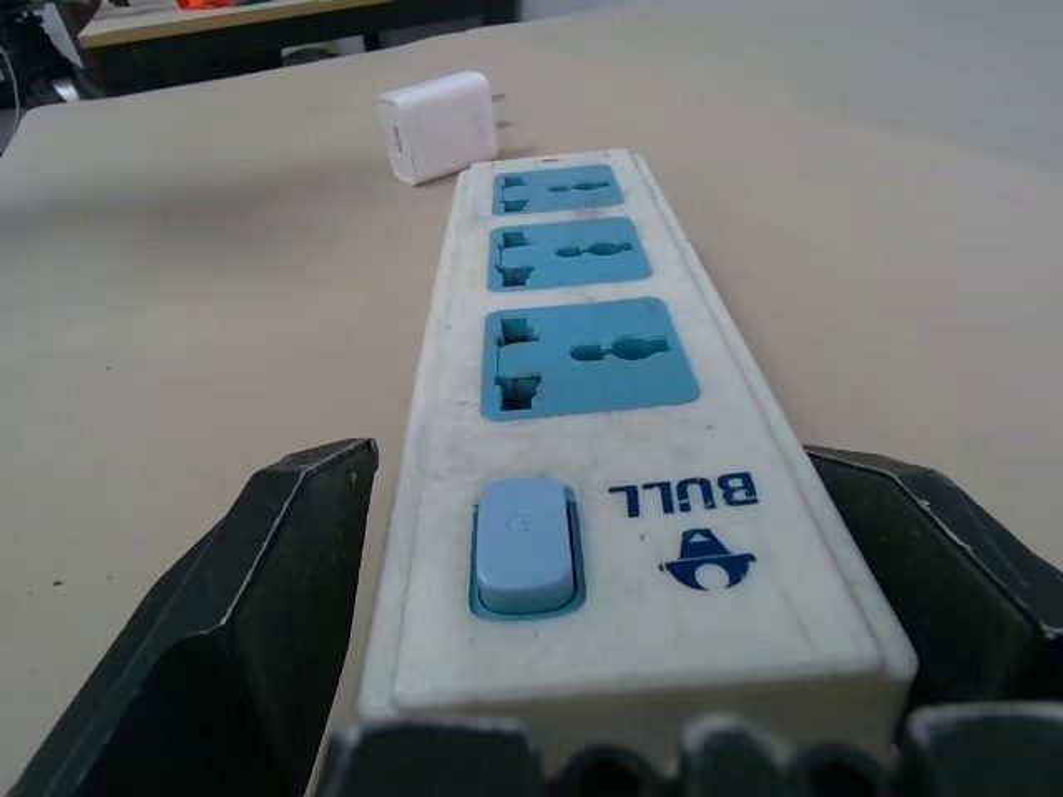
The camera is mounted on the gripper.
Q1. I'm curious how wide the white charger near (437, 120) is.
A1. 4.9 cm

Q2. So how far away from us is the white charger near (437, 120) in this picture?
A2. 27.7 cm

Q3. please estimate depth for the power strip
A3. 7.3 cm

